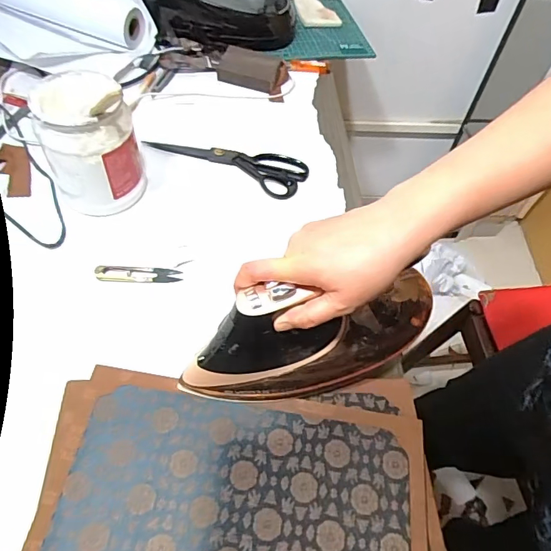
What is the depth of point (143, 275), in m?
0.57
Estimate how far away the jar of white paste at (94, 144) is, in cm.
58.6
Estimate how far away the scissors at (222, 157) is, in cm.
71.2
